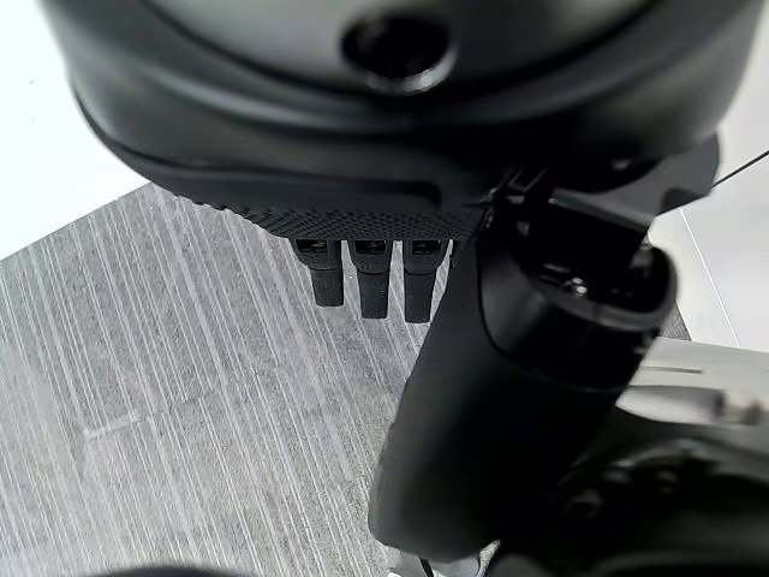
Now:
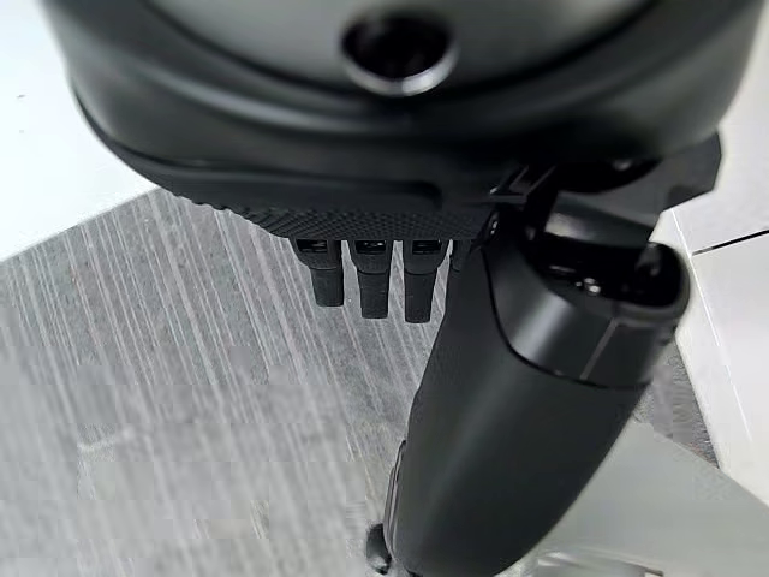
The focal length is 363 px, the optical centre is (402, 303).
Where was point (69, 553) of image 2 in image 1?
[72, 542]
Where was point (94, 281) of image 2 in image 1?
[100, 268]
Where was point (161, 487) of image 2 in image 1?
[165, 469]
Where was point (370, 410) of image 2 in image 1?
[372, 382]
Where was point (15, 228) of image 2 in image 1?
[24, 221]
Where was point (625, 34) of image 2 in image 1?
on the gripper
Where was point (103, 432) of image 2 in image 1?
[108, 416]
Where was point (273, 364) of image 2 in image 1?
[275, 341]
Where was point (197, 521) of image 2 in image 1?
[201, 502]
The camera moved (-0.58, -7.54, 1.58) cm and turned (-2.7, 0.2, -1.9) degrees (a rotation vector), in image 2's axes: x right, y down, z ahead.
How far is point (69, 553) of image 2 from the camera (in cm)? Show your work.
Match in image 1: (72, 542)
Lens distortion: small
With the camera's turn undone = (72, 542) rotated by (2.7, -0.2, 1.9) degrees = (72, 508)
Shift in y = 508 - 553 = -45 px
Pixels from centre = 508 - 303 = 205 px
Depth = (focal length × move down - pixels from centre × move ahead) / shift = (363 × (-7.54) - 205 × 1.58) / (-45) = (-2737.02 - 323.9) / (-45) = -3060.92 / (-45) = 68.0 cm
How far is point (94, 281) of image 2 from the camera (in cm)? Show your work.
Match in image 1: (100, 268)
Lens distortion: small
With the camera's turn undone = (100, 268) rotated by (2.7, -0.2, 1.9) degrees = (98, 240)
Shift in y = 240 - 281 = -41 px
Pixels from centre = 240 - 303 = -63 px
Depth = (focal length × move down - pixels from centre × move ahead) / shift = (363 × (-7.54) - (-63) × 1.58) / (-41) = (-2737.02 - (-99.54)) / (-41) = -2637.48 / (-41) = 64.3 cm
